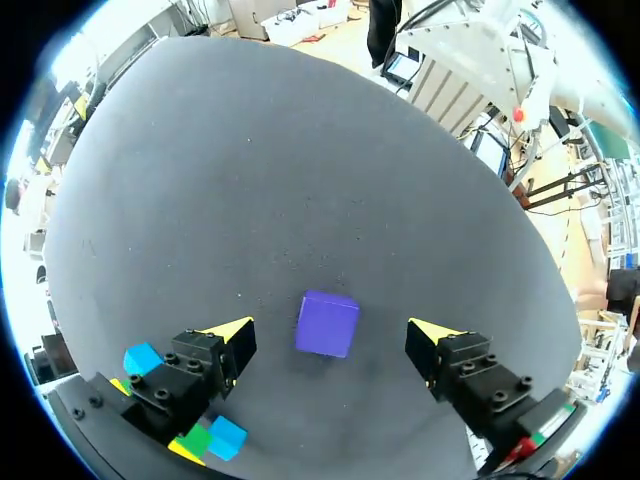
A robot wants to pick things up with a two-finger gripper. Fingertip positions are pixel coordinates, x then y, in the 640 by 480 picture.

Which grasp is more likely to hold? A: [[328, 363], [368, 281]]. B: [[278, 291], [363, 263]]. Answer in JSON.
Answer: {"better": "A", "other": "slips"}

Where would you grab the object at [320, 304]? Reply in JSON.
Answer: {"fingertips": [[285, 310], [367, 325]]}

